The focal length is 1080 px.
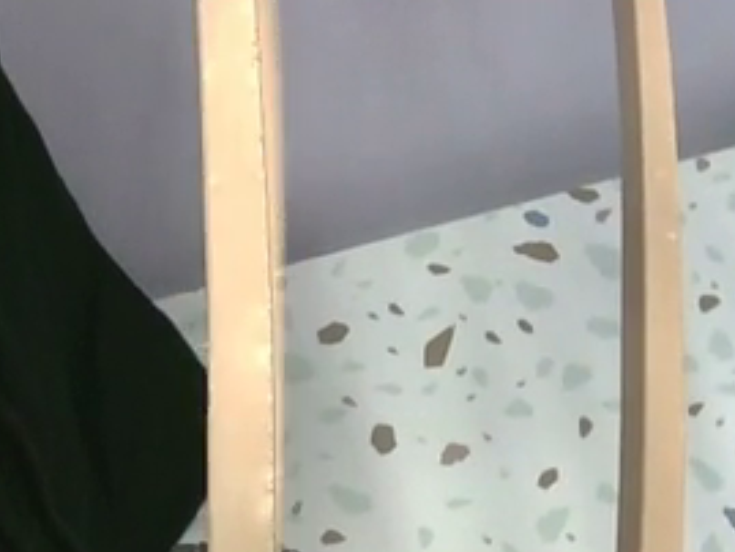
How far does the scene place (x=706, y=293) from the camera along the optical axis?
2.112 ft

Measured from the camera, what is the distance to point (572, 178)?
0.708 m

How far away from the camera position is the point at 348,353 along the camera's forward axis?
2.045 ft

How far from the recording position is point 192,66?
1.899 ft

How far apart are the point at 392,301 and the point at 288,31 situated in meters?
0.166

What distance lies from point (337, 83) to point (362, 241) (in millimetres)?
128

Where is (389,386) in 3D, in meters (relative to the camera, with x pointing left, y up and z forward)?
(-0.012, -0.063, 0.609)

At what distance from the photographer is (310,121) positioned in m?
0.628

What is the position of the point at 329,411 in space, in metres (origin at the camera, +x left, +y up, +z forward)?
(0.022, -0.076, 0.600)

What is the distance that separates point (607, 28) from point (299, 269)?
0.725 ft

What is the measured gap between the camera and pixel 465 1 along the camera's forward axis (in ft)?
1.974

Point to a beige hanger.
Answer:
[230,173]

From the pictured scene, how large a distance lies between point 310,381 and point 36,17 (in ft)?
0.786

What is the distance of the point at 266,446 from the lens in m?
0.108

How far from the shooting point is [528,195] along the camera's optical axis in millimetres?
709
